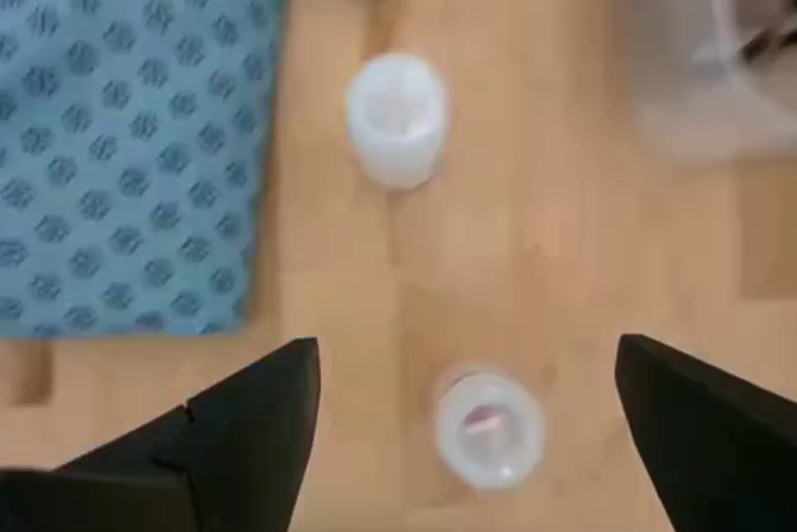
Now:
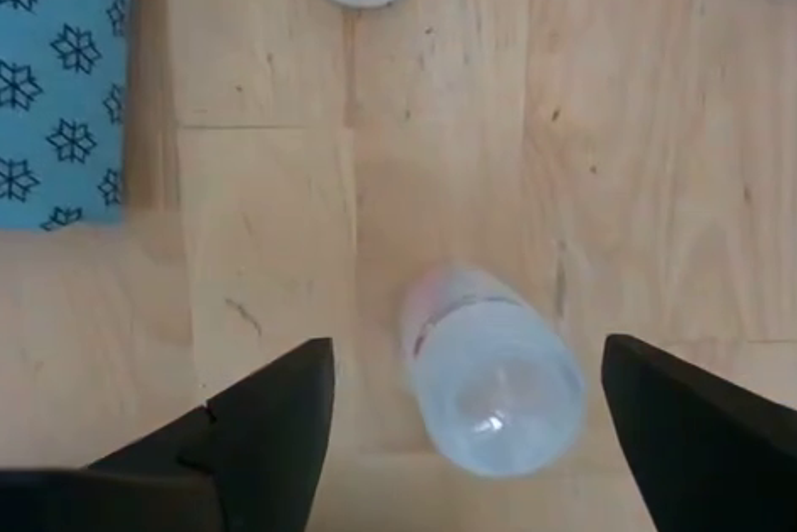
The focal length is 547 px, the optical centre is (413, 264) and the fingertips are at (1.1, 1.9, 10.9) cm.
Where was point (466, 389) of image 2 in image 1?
[469, 429]
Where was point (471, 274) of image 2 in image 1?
[483, 364]
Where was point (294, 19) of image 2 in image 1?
[355, 201]
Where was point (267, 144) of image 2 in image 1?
[338, 279]
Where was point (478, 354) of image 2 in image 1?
[479, 406]
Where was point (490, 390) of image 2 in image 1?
[487, 428]
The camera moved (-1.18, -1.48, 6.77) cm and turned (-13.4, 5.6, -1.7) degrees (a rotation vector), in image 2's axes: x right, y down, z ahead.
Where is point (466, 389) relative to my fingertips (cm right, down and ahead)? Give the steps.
Same point in image 1: (469, 429)
Lens distortion: small
Without the rotation = (469, 429) rotated by (13.4, -5.6, 1.7) degrees = (411, 297)
Shift in y = 297 - 389 = -92 px
Pixels from centre = 297 - 264 = 33 px
Depth = (focal length * move down - pixels from centre * move ahead) / shift = (547 * (-1.48) - 33 * 6.77) / (-92) = (-809.56 - 223.41) / (-92) = -1032.97 / (-92) = 11.2 cm
Right of the camera = (x - centre x) * depth / focal length = (466 - 413) * 11.2 / 547 = 1.1 cm
Down from the camera = (y - centre y) * depth / focal length = (389 - 264) * 11.2 / 547 = 2.6 cm
From the fingertips = (right, down, depth) - fingertips = (1.1, 2.6, 11.2) - (1.1, 1.9, 10.9) = (0.0, 0.7, 0.3) cm
Between the fingers? yes
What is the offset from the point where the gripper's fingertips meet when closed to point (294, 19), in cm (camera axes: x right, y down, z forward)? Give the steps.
Same point in image 1: (355, 201)
Lens distortion: small
Without the rotation = (355, 201) rotated by (13.4, -5.6, 1.7) degrees = (299, 60)
Shift in y = 60 - 19 = 41 px
Pixels from centre = 60 - 264 = -204 px
Depth = (focal length * move down - pixels from centre * move ahead) / shift = (547 * (-1.48) - (-204) * 6.77) / 41 = (-809.56 - (-1381.08)) / 41 = 571.52 / 41 = 13.9 cm
Right of the camera = (x - centre x) * depth / focal length = (294 - 413) * 13.9 / 547 = -3.0 cm
Down from the camera = (y - centre y) * depth / focal length = (19 - 264) * 13.9 / 547 = -6.2 cm
From the fingertips = (right, down, depth) - fingertips = (-3.0, -6.2, 13.9) - (1.1, 1.9, 10.9) = (-4.1, -8.1, 3.0) cm
Between the fingers? no
